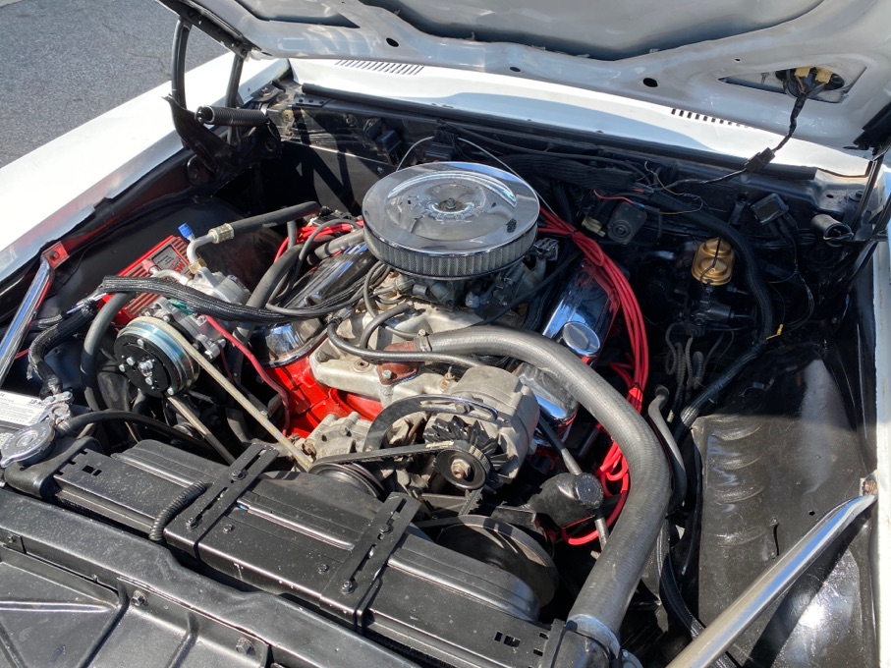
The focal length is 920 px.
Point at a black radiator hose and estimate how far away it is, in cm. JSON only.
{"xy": [636, 451], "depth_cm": 126.5}
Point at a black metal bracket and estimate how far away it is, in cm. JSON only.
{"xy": [368, 560], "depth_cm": 108.6}
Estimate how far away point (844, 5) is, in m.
1.128
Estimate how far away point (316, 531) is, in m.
1.116
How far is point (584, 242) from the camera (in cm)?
158.9
